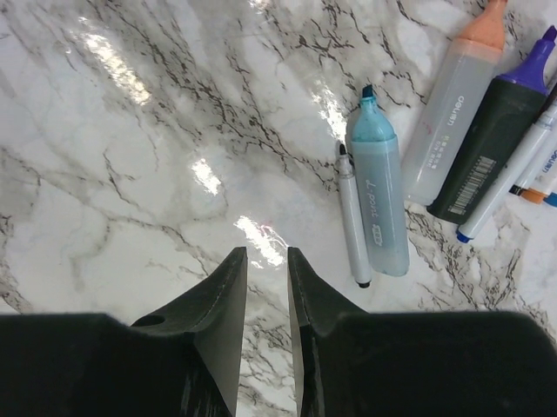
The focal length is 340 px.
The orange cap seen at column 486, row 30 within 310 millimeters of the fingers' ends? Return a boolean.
true
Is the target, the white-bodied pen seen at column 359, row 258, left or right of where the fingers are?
right
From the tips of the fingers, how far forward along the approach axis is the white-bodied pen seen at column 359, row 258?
2.4 centimeters
